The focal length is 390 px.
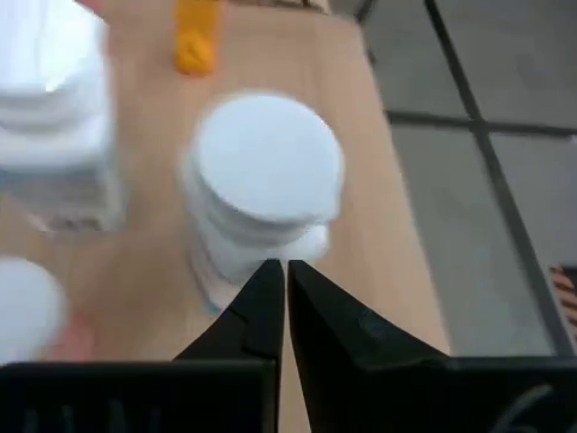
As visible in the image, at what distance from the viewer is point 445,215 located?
1.477 metres

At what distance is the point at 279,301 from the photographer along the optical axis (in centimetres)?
8.0

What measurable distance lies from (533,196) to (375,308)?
173.5cm

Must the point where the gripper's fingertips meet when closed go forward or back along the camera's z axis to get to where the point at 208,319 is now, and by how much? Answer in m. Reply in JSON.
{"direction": "forward", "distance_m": 0.049}

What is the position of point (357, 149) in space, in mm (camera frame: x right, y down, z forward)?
(37, -36, 217)

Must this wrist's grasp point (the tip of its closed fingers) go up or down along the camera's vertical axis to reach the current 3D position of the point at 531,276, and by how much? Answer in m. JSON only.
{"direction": "down", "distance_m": 0.193}

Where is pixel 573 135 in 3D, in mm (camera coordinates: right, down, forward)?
(1296, -370, 1891)

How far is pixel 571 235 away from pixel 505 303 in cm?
47.6

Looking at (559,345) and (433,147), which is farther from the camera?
(433,147)

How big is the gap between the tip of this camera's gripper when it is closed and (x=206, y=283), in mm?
63

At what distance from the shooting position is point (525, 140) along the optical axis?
5.875 feet

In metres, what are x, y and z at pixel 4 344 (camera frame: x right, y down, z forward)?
(-0.065, 0.029, 0.084)

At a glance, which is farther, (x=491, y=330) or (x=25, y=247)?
(x=491, y=330)

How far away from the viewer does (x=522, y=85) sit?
1.969 metres

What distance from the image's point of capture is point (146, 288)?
0.514 ft

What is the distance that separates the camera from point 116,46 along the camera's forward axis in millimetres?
205

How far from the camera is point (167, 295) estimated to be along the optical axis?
158mm

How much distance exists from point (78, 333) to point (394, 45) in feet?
6.592

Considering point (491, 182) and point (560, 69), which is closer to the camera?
point (491, 182)

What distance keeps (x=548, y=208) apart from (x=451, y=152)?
1.429 ft

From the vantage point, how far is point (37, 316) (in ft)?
0.289

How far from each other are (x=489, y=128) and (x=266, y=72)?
1.795 m

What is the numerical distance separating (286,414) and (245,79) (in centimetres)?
16.8

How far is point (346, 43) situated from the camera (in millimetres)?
253

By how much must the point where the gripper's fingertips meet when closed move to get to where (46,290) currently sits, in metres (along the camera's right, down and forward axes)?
(-0.060, 0.000, -0.019)

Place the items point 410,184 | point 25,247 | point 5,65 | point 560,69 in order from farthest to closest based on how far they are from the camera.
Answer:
point 560,69
point 410,184
point 25,247
point 5,65

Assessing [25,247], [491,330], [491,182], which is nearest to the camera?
[25,247]
